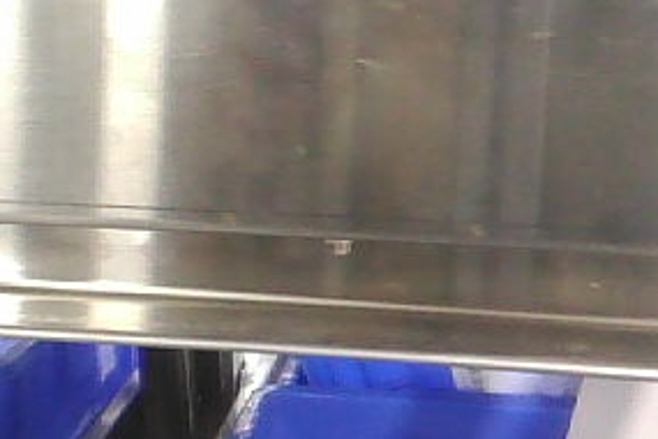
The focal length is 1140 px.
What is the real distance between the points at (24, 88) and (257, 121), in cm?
5.6
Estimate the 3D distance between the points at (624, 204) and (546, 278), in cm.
4.5
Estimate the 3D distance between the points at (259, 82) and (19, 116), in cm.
5.9
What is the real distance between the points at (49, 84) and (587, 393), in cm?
65.6
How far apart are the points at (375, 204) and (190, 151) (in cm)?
4.5
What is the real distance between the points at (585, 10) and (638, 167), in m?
0.037
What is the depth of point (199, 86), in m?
0.262
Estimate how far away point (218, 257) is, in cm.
30.6
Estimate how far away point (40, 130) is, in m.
0.269
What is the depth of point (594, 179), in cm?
25.3
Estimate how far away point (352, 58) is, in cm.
25.6
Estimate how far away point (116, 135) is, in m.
0.268
